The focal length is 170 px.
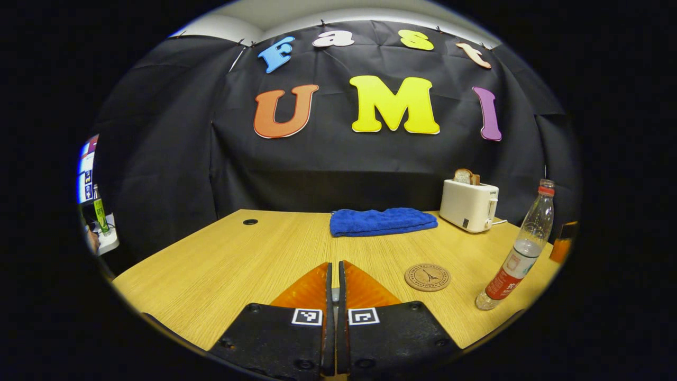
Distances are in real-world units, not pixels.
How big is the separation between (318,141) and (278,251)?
1.455ft

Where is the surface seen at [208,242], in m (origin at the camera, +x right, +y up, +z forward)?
(-0.340, -0.149, 0.337)

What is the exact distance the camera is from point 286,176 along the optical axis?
2.033 feet

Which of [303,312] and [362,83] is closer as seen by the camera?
[303,312]

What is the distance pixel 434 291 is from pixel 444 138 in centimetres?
58.2

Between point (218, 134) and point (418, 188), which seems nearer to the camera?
point (418, 188)

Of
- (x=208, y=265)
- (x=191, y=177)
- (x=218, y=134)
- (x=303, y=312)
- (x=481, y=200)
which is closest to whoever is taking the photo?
(x=303, y=312)

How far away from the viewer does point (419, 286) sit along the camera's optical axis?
21.2 cm

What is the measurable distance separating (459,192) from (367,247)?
1.100ft

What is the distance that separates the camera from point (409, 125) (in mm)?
534

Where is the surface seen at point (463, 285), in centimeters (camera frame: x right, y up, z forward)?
(21.8, -18.0, 18.3)

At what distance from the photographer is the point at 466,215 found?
37.7 centimetres

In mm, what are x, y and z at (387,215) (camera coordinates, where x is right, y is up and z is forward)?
(161, -80, 509)

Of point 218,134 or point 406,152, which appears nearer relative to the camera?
point 406,152

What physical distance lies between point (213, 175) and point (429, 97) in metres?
1.024

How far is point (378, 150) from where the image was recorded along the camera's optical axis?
22.27 inches

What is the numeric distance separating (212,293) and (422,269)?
14.61 inches

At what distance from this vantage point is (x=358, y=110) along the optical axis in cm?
56.0

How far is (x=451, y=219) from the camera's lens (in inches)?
17.57

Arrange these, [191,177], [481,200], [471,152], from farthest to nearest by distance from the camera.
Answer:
[191,177]
[471,152]
[481,200]

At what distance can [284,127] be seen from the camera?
60.7 cm

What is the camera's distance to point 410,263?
0.287 metres

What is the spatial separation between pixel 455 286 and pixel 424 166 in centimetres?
47.2
